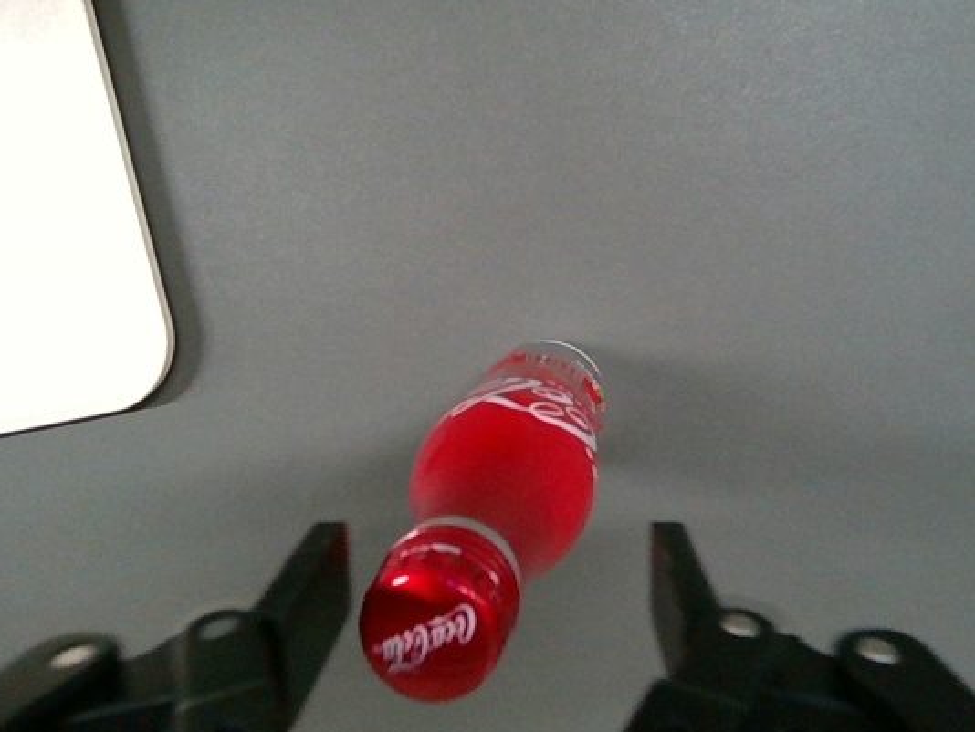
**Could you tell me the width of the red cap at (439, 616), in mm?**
25 mm

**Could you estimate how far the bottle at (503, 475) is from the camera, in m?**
0.17 m

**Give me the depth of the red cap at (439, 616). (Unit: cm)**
12 cm

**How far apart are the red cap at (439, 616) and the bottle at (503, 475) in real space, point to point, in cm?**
5 cm

